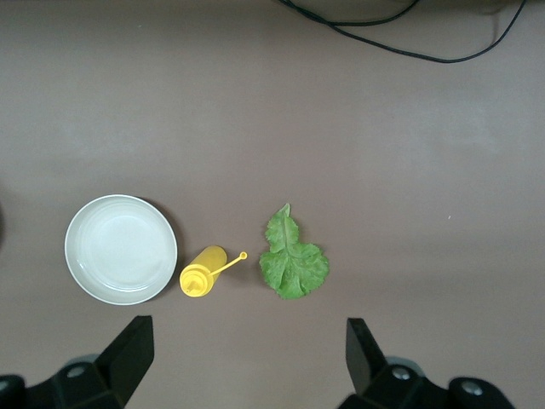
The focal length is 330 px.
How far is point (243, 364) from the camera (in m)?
0.624
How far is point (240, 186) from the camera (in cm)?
59.2
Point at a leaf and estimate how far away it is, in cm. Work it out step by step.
Pixel: (294, 266)
Edges: (267, 229), (311, 290)
Apparent size = √((311 − 267)² + (290 − 229)²) = 75 px
Real size ≈ 14.0 cm
Depth = focal length × real size / apparent size = 330 × 14.0 / 75 = 61.6 cm
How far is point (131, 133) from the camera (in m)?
0.583
